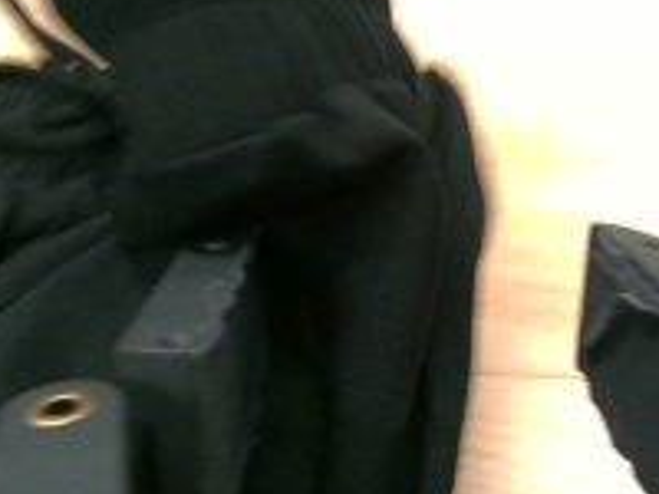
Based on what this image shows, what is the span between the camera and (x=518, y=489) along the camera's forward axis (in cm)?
15.9

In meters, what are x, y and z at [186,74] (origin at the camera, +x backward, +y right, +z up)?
(-0.110, -0.022, 0.026)

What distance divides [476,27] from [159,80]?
0.532ft

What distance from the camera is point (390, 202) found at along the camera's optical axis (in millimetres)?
123

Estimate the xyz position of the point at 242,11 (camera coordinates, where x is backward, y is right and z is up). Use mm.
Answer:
(-116, -14, 38)

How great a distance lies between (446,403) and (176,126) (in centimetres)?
9.0

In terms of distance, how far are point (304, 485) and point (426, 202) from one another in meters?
0.060

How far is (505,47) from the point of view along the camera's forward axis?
23.5cm

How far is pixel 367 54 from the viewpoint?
13.1 centimetres

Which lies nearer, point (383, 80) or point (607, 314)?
point (607, 314)

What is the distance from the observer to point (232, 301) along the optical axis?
85 mm

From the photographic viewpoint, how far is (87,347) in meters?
0.191

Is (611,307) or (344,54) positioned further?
(344,54)

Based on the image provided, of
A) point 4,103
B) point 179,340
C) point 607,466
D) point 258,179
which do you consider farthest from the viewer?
point 4,103

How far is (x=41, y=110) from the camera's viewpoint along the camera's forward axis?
25.5cm

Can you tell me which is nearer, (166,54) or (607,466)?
(166,54)

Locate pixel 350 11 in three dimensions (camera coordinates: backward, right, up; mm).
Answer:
(-132, 4, 44)

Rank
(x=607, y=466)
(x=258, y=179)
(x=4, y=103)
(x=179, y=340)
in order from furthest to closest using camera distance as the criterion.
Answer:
(x=4, y=103) > (x=607, y=466) > (x=258, y=179) > (x=179, y=340)

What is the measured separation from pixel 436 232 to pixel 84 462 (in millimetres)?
82

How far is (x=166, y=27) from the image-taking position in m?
0.114

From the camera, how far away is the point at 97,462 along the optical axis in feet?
0.202

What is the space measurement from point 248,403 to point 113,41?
0.063 meters
